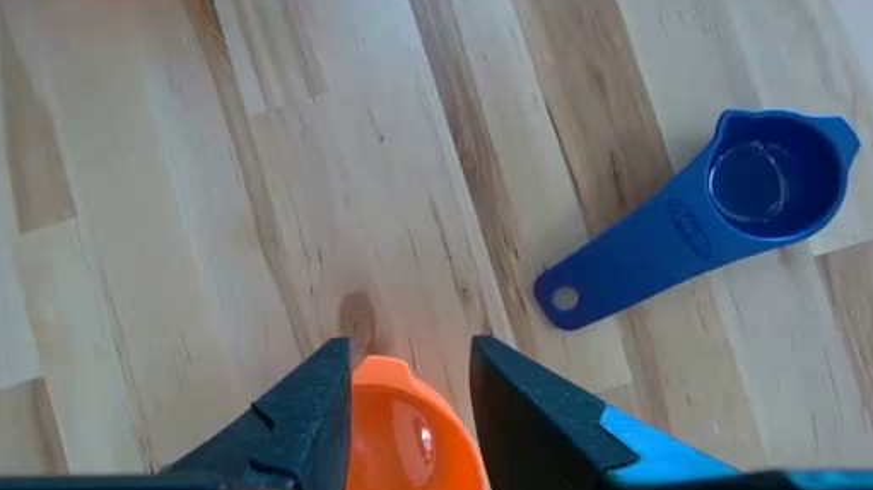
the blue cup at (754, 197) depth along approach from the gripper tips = 13 centimetres
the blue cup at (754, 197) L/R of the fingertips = Right
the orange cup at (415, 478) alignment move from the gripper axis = 1 centimetre right, then 12 centimetres down
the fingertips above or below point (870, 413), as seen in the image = Above
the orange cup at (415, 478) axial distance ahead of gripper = 10 centimetres
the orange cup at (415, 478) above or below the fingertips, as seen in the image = Below
